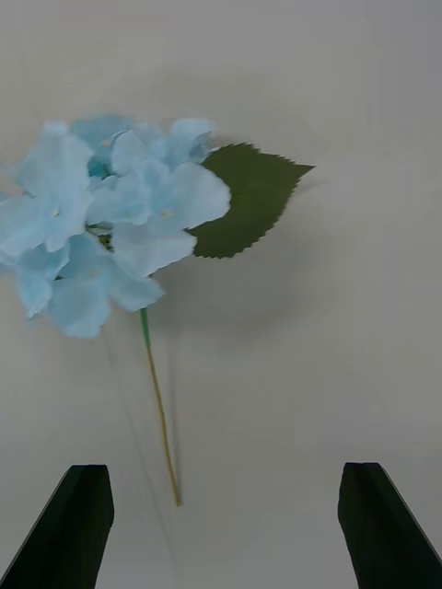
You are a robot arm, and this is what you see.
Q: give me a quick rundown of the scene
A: A light blue flower with a thin stem and one green leaf lies on a plain pale grey surface. Two dark gripper fingers come in from the bottom corners, and they aren't holding anything. The rest of the surface looks clear.
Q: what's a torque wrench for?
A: It tightens a bolt or nut to a set torque so it's neither too loose nor too tight.
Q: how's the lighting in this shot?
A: It's fairly dim and flat, with only soft, faint shadows.
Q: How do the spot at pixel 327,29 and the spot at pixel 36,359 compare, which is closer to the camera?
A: The closer one is the spot at pixel 327,29.
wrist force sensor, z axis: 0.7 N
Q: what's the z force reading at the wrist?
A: The wrist z force reads 0.7 N.
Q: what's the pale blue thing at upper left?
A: a hydrangea-like flower head, probably artificial
